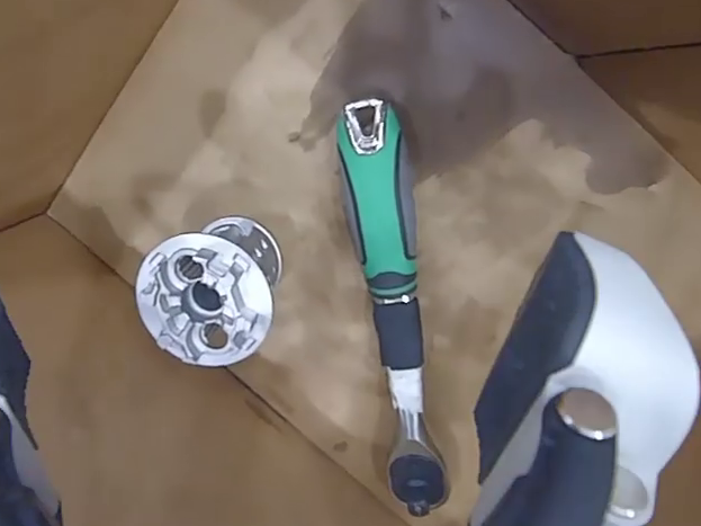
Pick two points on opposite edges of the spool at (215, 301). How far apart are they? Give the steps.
Actual size ≈ 5.7 cm
Endpoints: (191, 233), (238, 362)
Apparent size = √((238 - 191)² + (362 - 233)²) = 137 px
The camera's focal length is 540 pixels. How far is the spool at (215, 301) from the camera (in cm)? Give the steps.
Depth = focal length × actual size / apparent size = 540 × 5.7 / 137 = 22.5 cm
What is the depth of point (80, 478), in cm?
19.4
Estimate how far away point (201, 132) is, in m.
0.26
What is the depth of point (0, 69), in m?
0.17
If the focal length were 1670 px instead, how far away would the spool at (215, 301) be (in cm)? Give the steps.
Depth = focal length × actual size / apparent size = 1670 × 5.7 / 137 = 69.5 cm
